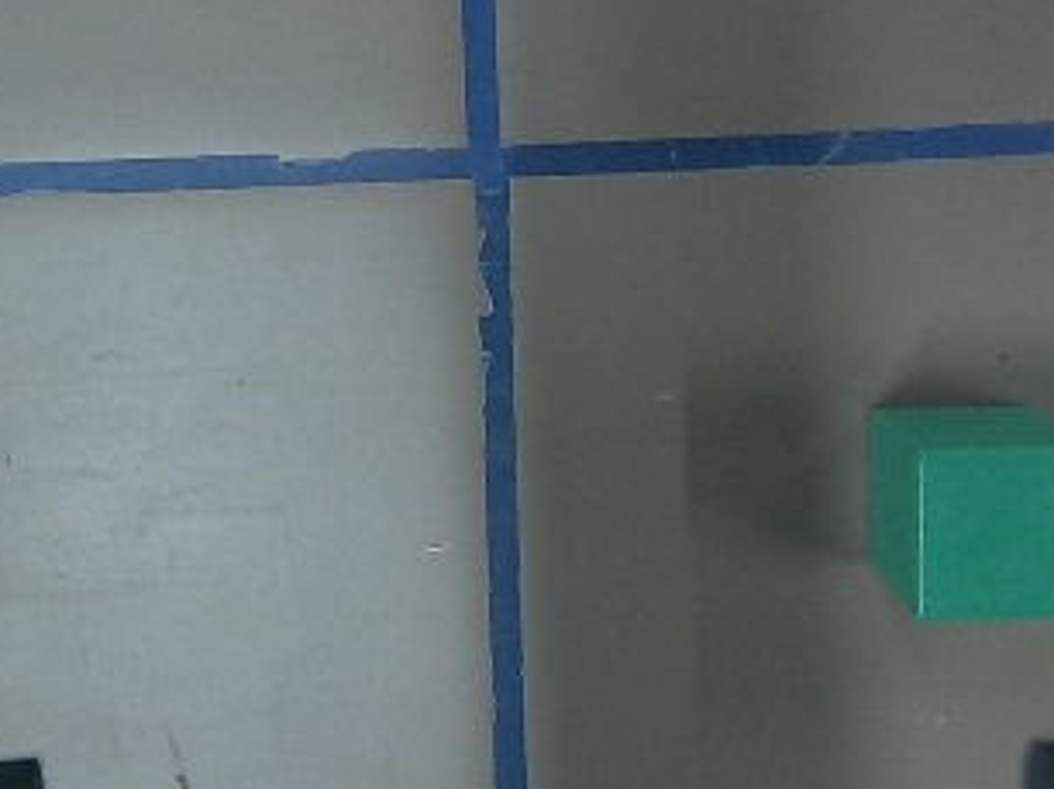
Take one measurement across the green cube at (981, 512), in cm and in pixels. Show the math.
Physical span ≈ 6.1 cm
Endpoints: (981, 408), (981, 618)
Span in pixels = 618 - 408 = 210 px
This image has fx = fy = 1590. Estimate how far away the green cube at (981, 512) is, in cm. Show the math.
Depth = focal length * physical span / span in pixels = 1590 * 6.1 / 210 = 46.2 cm
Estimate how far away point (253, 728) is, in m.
0.502
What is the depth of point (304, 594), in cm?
49.7
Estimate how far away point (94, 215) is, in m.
0.484
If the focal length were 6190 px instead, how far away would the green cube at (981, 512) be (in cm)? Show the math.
Depth = focal length * physical span / span in pixels = 6190 * 6.1 / 210 = 179.8 cm
